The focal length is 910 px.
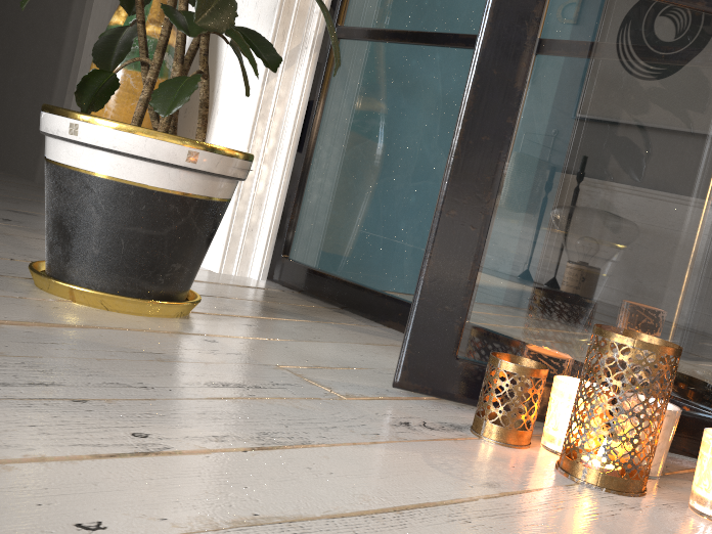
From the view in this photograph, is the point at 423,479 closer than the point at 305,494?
No

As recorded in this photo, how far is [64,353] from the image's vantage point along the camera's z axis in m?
1.15

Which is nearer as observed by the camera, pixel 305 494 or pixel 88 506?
pixel 88 506

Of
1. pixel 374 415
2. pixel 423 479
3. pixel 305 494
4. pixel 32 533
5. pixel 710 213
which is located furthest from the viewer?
pixel 710 213

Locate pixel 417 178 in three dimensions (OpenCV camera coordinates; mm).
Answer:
(135, -193, 1969)

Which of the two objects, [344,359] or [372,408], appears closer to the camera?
[372,408]

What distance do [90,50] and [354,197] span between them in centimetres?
181

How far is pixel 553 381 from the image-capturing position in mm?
1217

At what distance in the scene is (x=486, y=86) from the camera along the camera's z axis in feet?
4.22

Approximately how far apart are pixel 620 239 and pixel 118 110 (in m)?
1.24

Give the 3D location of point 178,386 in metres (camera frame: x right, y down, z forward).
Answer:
(-0.22, 0.14, 1.11)

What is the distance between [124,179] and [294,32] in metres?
0.91

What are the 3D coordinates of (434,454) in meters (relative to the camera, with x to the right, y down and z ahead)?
(0.09, 0.22, 1.07)

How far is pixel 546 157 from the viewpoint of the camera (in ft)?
4.28

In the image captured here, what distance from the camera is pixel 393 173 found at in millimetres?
2024

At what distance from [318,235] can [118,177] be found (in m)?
0.82

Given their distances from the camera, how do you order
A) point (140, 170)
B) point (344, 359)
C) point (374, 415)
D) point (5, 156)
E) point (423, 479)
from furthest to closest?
1. point (5, 156)
2. point (344, 359)
3. point (140, 170)
4. point (374, 415)
5. point (423, 479)

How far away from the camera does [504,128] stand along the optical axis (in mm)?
1291

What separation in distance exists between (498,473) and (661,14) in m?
0.70

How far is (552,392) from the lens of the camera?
3.98 feet

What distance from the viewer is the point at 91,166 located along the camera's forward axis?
55.5 inches

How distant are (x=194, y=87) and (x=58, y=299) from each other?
1.30 ft

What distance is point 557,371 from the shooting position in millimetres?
1331
